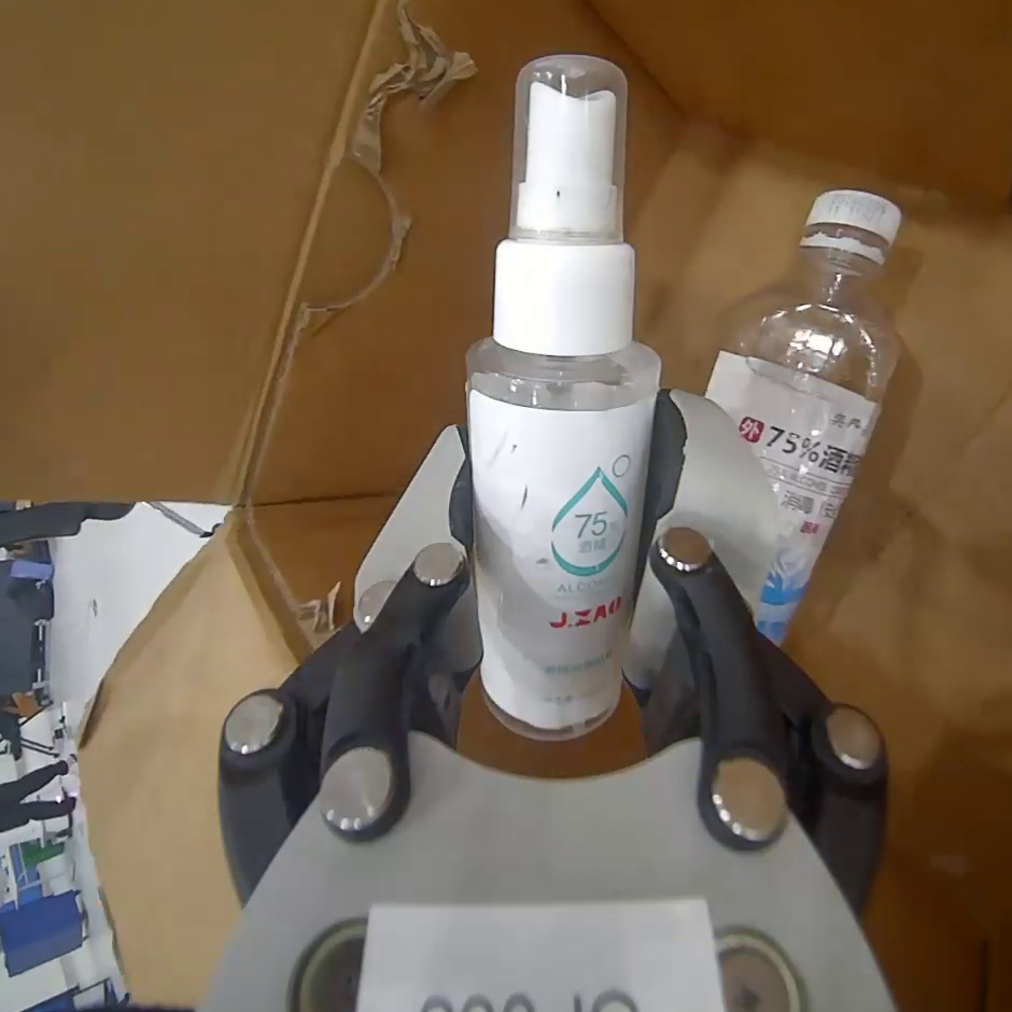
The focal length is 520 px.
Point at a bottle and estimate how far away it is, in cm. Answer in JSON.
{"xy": [559, 389], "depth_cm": 9.7}
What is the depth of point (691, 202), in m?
0.24
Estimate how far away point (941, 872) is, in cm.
17.8
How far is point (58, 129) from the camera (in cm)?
12.0
